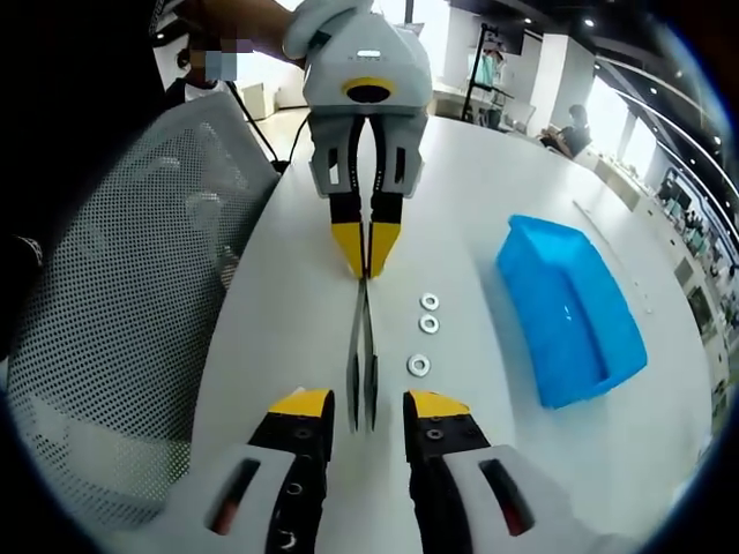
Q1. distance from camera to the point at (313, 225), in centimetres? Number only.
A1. 24

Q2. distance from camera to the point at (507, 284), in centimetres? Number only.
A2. 20

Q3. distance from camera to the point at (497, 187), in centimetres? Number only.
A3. 34

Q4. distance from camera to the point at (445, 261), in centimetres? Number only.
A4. 22

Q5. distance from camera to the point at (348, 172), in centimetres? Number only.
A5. 16

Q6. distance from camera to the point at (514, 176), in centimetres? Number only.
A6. 39

